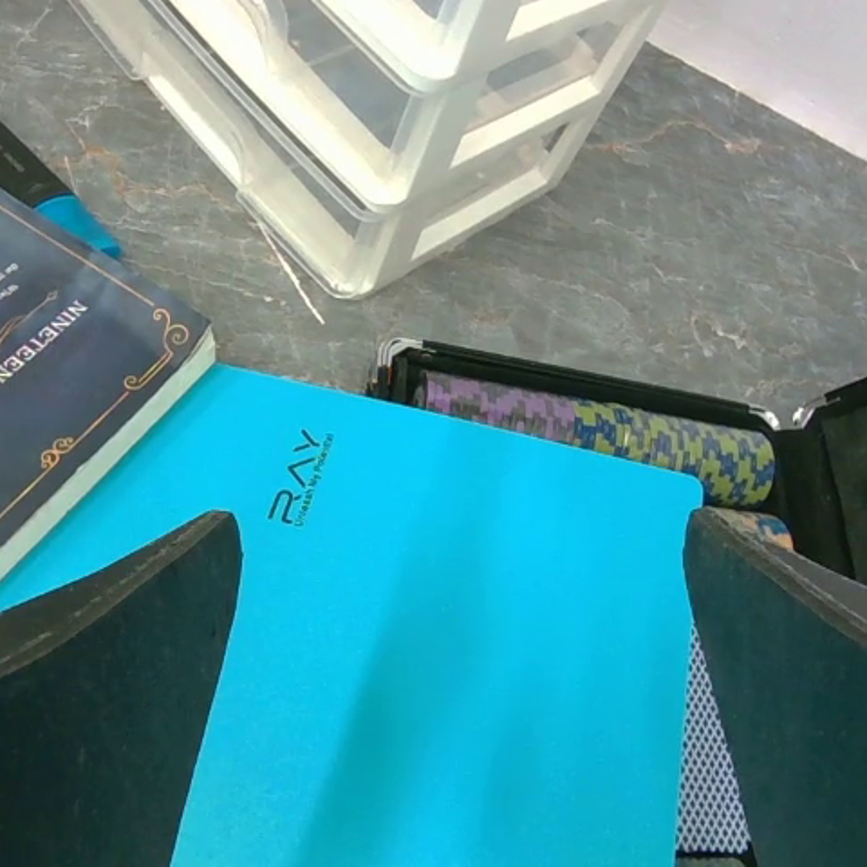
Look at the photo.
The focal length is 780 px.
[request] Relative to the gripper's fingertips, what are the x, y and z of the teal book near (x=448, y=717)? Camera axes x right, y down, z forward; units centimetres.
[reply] (-0.5, 7.7, 11.0)
